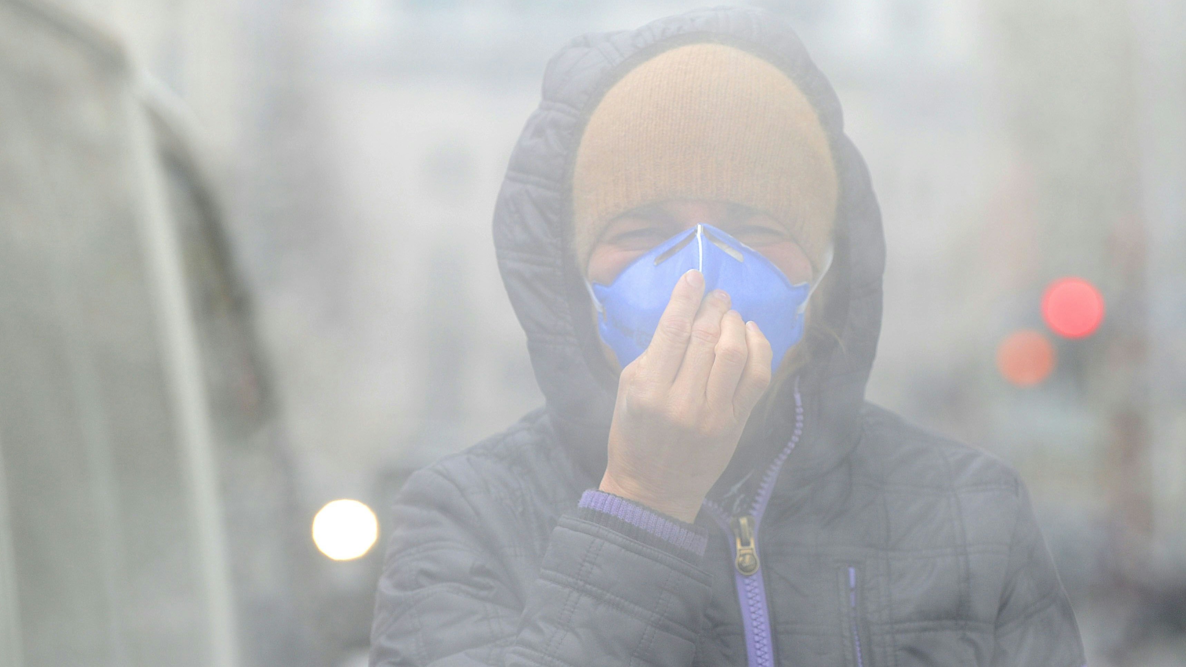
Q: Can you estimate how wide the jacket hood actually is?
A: About 300 millimeters.
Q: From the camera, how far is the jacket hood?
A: About 1162 millimeters.
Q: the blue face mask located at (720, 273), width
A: About 157 millimeters.
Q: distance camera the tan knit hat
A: About 1098 millimeters.
